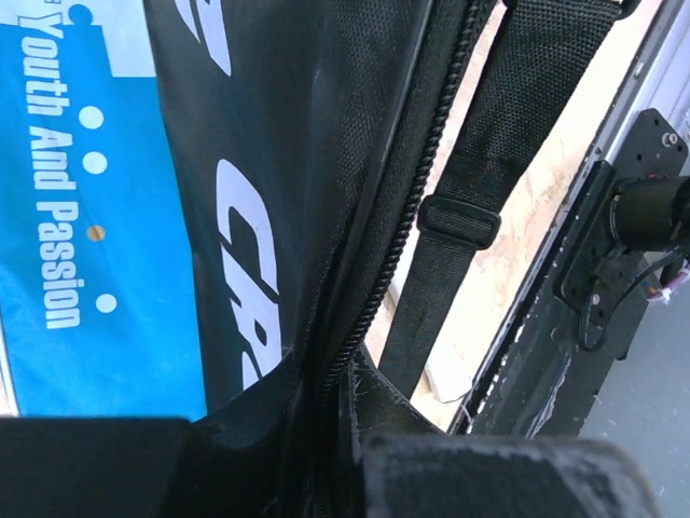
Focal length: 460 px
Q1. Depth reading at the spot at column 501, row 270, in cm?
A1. about 37.8 centimeters

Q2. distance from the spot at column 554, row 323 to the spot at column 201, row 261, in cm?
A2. about 29.9 centimeters

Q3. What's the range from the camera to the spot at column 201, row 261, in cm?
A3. about 27.2 centimeters

